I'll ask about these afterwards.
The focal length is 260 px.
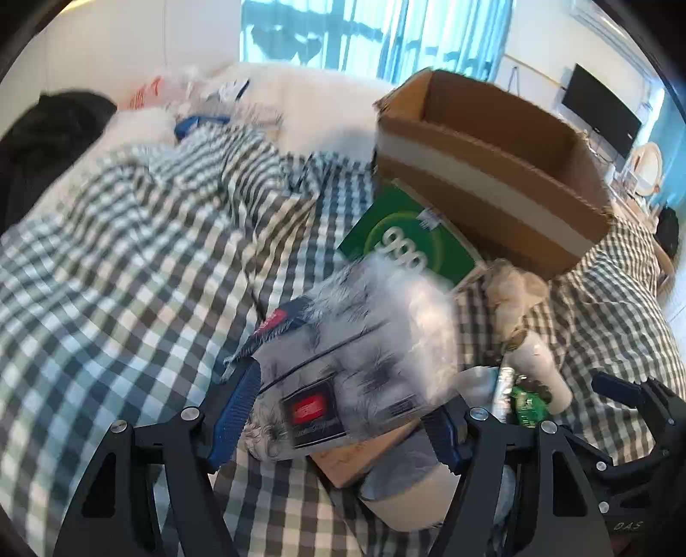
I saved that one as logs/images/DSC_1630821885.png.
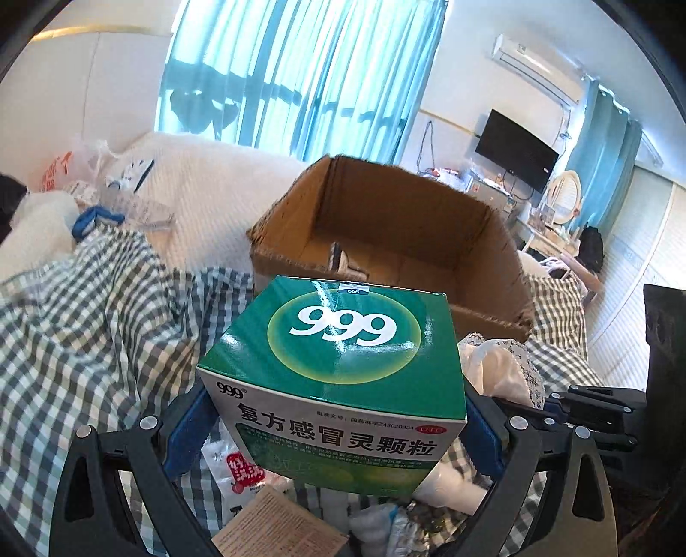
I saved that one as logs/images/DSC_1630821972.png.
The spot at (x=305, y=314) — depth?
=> Roughly 10.4 cm.
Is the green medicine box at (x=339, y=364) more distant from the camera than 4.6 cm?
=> Yes.
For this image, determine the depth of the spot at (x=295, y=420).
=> Roughly 7.7 cm.
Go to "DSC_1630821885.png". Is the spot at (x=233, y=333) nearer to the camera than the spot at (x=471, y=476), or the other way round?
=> The spot at (x=471, y=476).
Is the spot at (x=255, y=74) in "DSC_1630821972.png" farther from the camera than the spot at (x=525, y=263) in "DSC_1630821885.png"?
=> Yes.
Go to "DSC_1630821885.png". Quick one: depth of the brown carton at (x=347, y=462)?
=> Roughly 12.8 cm.
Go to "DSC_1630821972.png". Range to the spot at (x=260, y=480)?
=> Roughly 16.4 cm.
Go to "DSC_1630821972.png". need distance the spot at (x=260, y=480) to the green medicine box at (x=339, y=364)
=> Roughly 16.0 cm.
